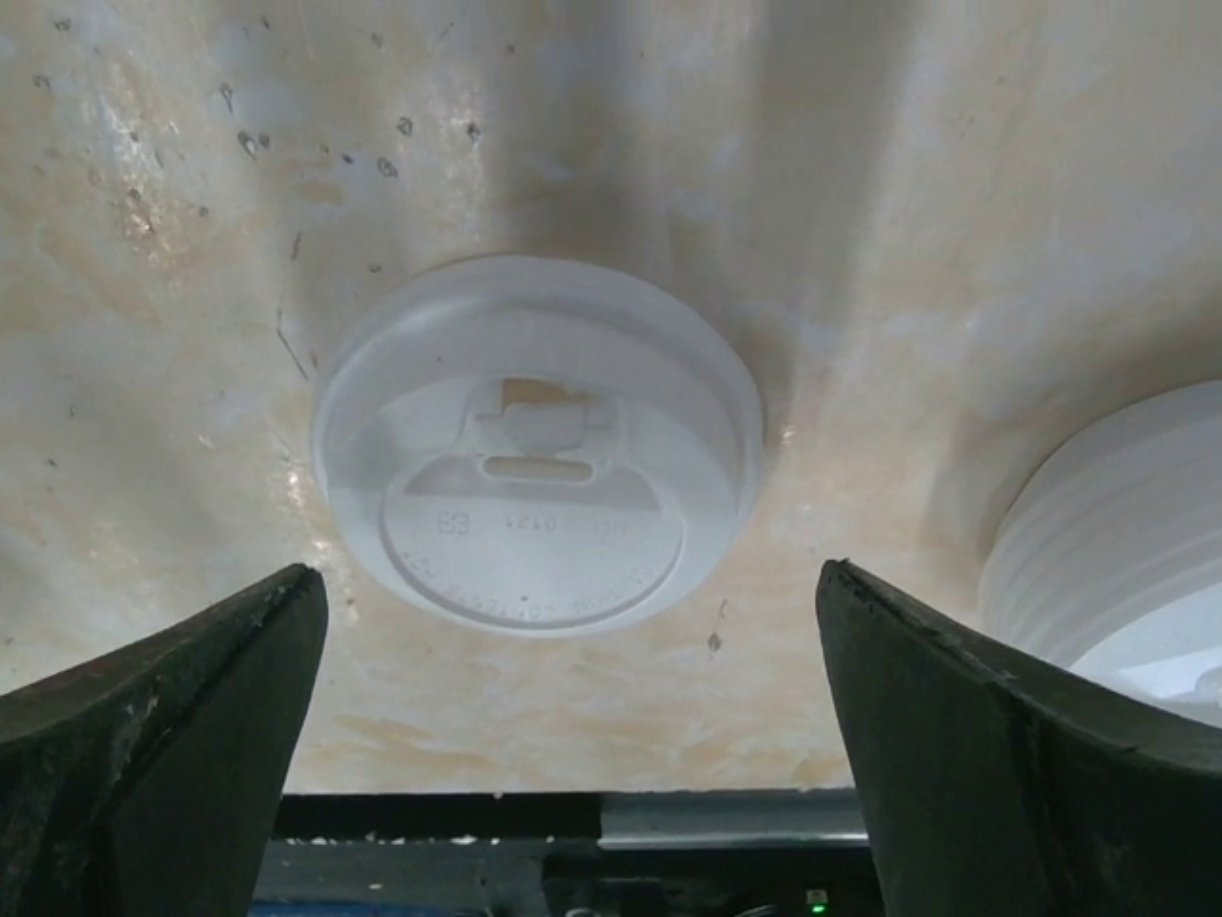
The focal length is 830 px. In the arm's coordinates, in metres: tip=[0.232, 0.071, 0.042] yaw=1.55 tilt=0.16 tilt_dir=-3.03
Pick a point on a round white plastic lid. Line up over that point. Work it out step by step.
Round white plastic lid: pixel (539, 430)
Spot straight below the gripper: (573, 512)
Error right in the picture ≈ -0.005 m
Error up in the picture ≈ 0.021 m
Picture right, in the arm's axes = (cos(yaw), sin(yaw)) = (cos(1.55), sin(1.55)) = (0.021, 1.000)
Picture up, in the arm's axes = (-sin(yaw), cos(yaw)) = (-1.000, 0.021)
Move = error right × picture right + error up × picture up = -0.005 × (0.021, 1.000) + 0.021 × (-1.000, 0.021) = (-0.021, -0.005) m
Target = tip + move = (0.232, 0.071) + (-0.021, -0.005) = (0.211, 0.066) m
Distance to move = √((-0.021)² + (-0.005)²) = 0.022 m
Already lined up (within 0.02 m)? 0.022 ≥ 0.02, so no
